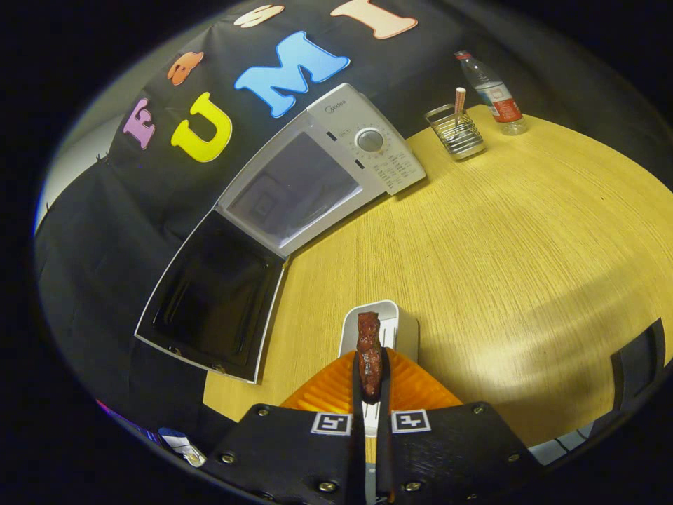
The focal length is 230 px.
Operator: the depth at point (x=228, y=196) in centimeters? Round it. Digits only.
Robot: 45
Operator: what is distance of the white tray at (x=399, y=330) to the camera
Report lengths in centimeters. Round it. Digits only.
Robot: 18
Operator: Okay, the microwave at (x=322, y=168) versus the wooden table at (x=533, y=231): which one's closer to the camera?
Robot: wooden table
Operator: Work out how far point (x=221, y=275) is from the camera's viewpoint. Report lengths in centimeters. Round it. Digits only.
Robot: 41
